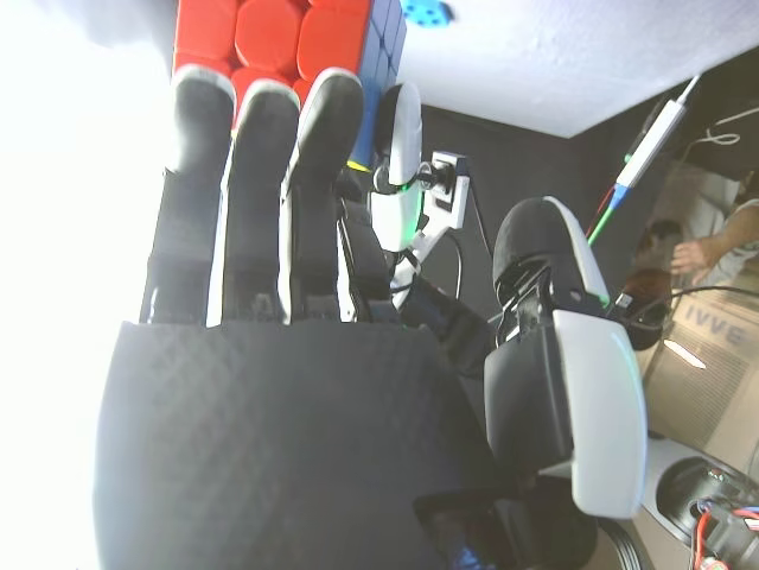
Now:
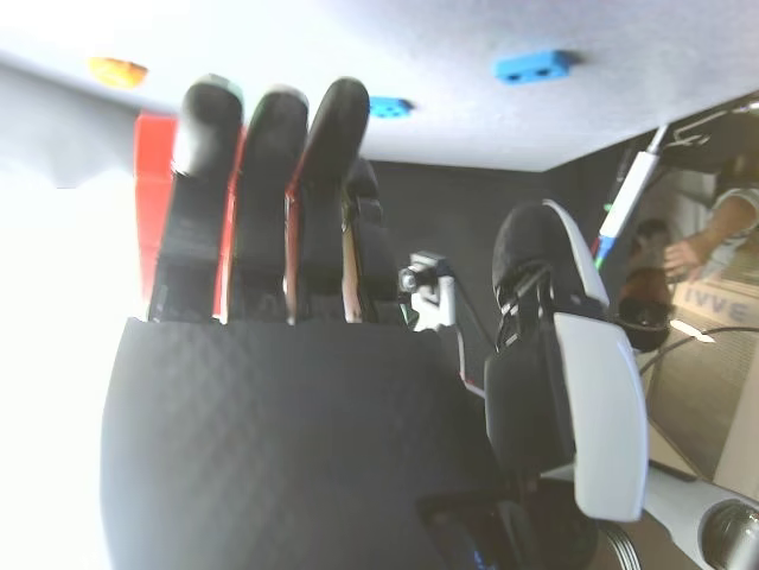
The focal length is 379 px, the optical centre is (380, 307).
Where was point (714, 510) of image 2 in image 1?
[675, 466]
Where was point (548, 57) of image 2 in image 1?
out of view
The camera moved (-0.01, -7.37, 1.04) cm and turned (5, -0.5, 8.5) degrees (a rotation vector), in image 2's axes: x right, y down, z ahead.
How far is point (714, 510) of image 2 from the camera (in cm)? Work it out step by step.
Same point in image 1: (675, 466)
Lens distortion: too large to triangulate
Estimated depth ~ 44.6 cm
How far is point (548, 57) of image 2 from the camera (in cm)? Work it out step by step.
Same point in image 1: out of view, so can't triangulate
Estimated depth ~ 26.6 cm
